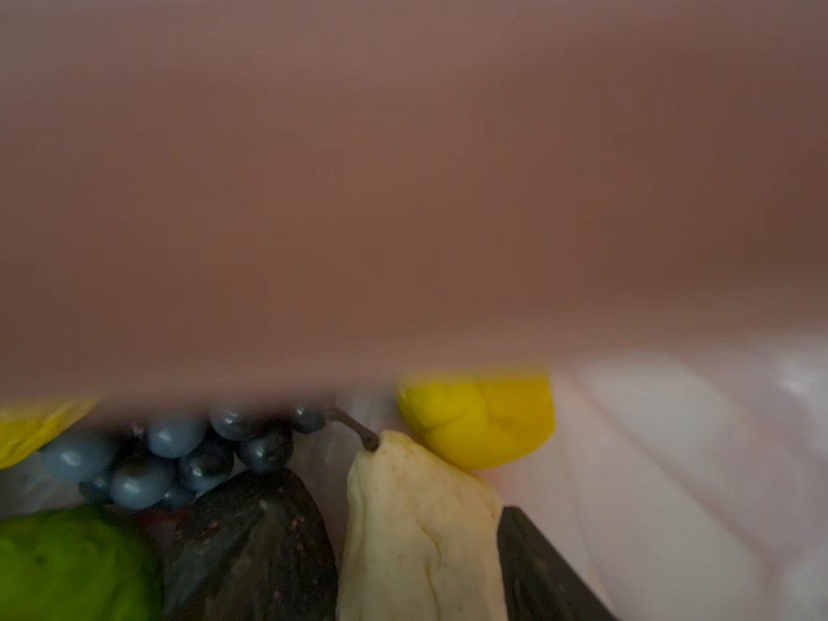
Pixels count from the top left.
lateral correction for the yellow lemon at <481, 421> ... Right.
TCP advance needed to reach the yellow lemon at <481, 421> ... 3.5 cm.
